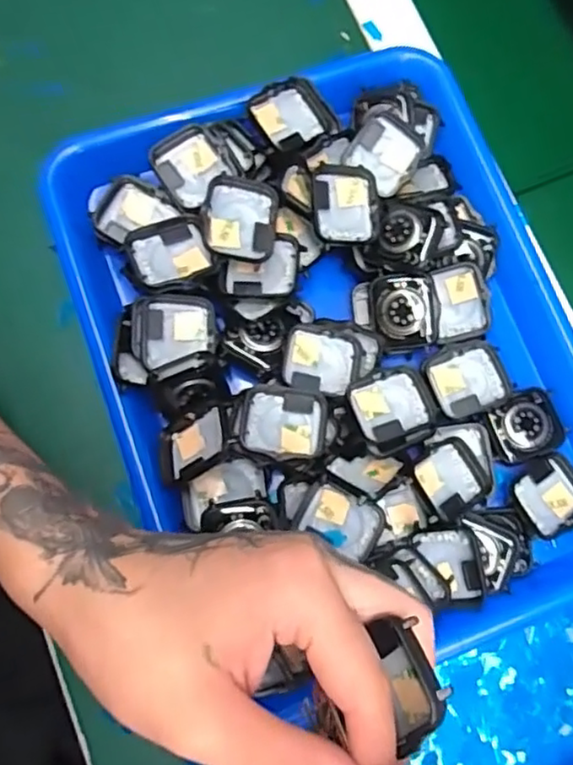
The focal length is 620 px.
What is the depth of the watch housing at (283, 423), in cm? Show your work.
Endpoints: (235, 426), (331, 426)
Physical size ≈ 4.9 cm
Size in pixels = 331 - 235 = 96 px
Distance = focal length · physical size / size in pixels = 620 · 4.9 / 96 = 31.6 cm
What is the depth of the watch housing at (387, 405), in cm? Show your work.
Endpoints: (376, 372), (410, 445)
Physical size ≈ 4.3 cm
Size in pixels = √((410 - 376)² + (445 - 372)²) = 81 px
Distance = focal length · physical size / size in pixels = 620 · 4.3 / 81 = 32.9 cm
